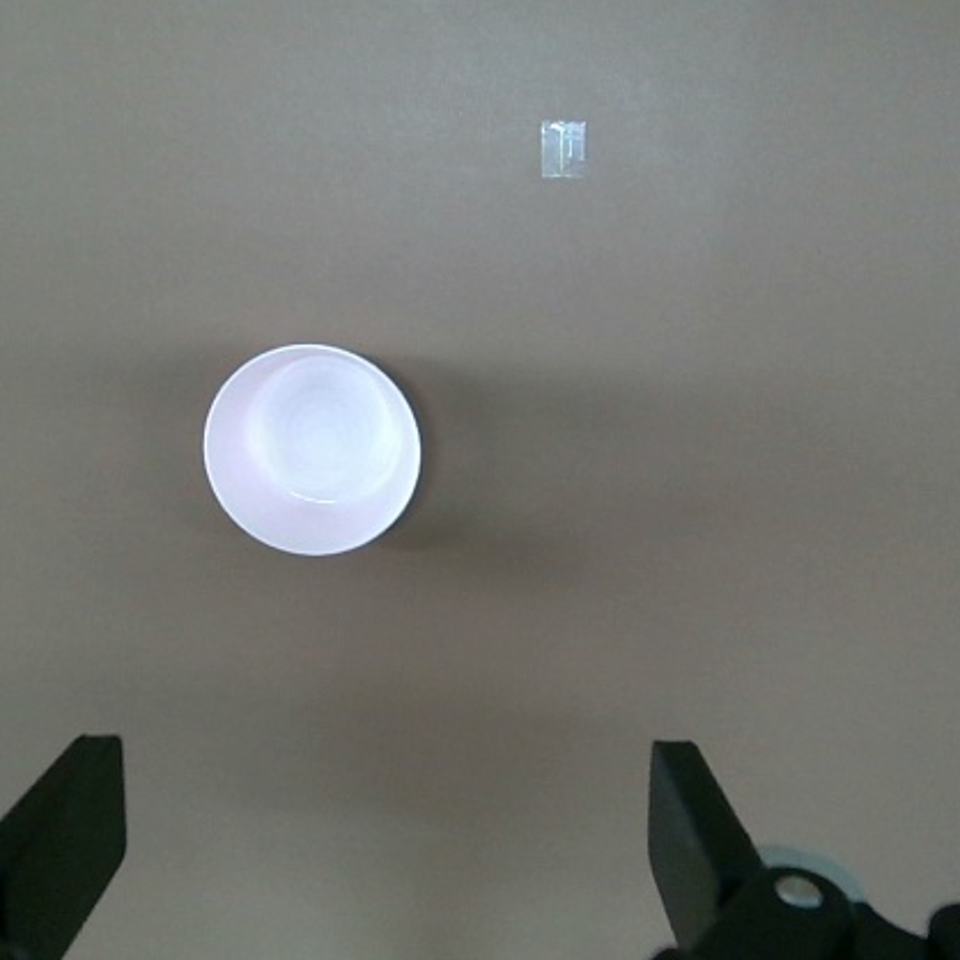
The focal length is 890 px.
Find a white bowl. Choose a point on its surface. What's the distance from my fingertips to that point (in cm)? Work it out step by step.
Where the fingertips would meet: at (392, 755), depth ≈ 16.4 cm
White bowl: at (311, 430), depth ≈ 53.3 cm
Forward = object depth − fingertip depth = 53.3 − 16.4 = 36.9 cm
Right of the fingertips ≈ -7.2 cm
Down from the fingertips ≈ -5.5 cm
Total distance = √(forward² + right² + down²) = √(36.9² + (-7.2)² + (-5.5)²) = 38.0 cm
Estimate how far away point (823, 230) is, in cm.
49.9
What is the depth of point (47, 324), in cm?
52.3
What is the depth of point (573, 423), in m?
0.530
